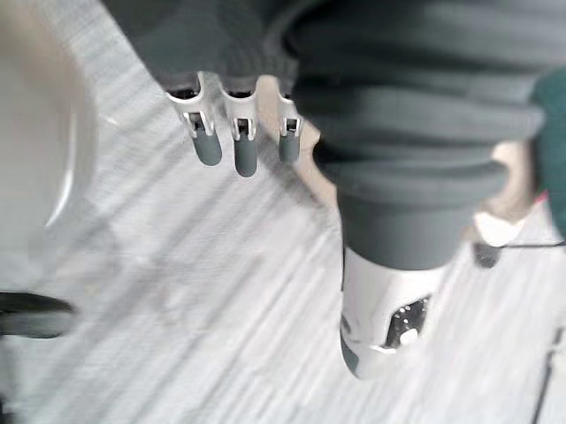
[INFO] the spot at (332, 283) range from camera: 87.4 cm
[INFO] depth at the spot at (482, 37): 4.1 cm
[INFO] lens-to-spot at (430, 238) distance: 6.3 cm
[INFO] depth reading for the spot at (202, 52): 7.4 cm
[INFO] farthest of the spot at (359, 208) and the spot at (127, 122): The spot at (127, 122)
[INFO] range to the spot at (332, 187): 63.3 cm
